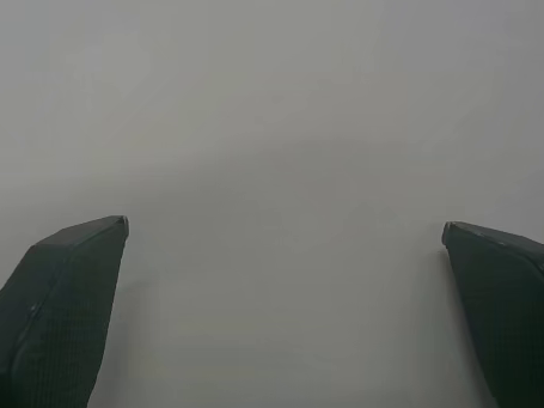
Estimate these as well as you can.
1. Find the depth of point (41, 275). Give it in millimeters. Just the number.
66
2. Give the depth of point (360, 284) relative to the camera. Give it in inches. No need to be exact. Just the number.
4
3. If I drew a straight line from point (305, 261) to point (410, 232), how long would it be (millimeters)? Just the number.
25
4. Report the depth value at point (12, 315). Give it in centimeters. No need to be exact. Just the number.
6
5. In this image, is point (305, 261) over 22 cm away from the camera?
No.
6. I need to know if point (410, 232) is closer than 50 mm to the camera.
No.
